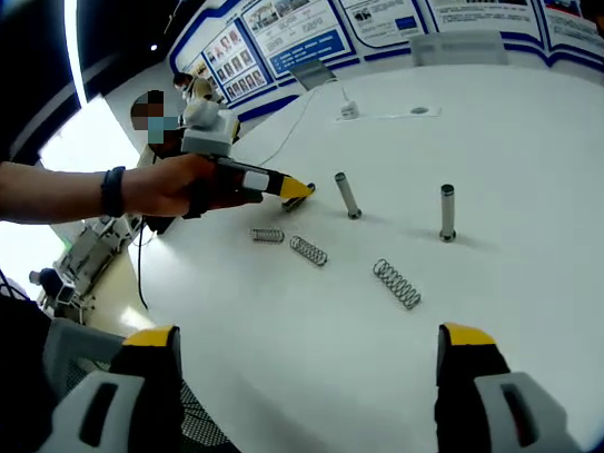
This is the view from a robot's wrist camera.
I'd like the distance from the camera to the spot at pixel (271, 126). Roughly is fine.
80 centimetres
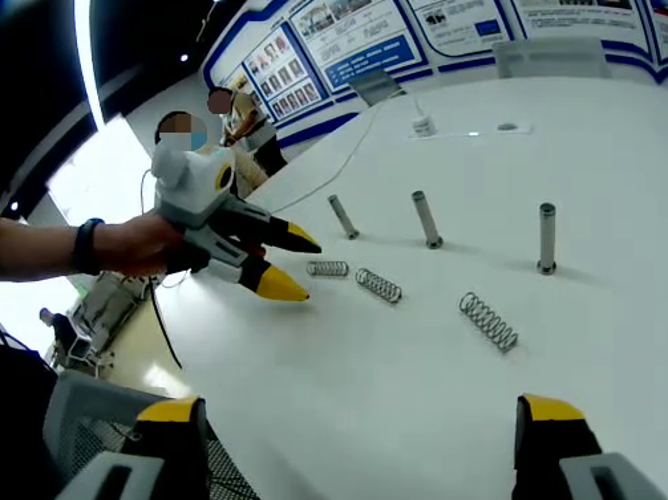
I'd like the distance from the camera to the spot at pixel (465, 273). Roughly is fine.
21 centimetres
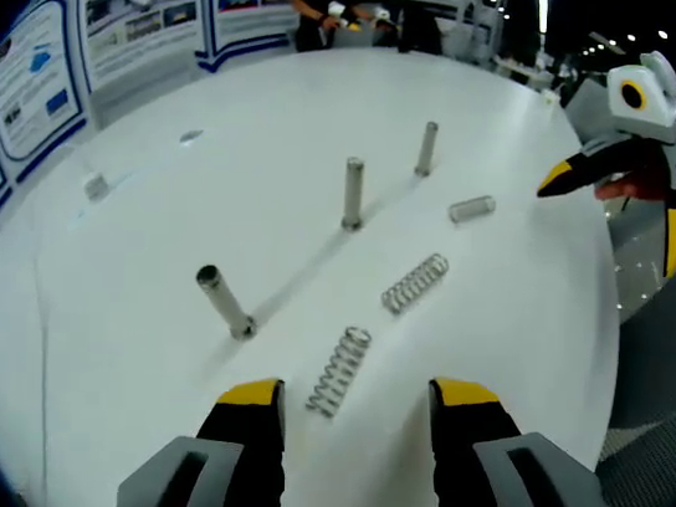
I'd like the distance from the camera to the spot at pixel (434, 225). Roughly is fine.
21 centimetres
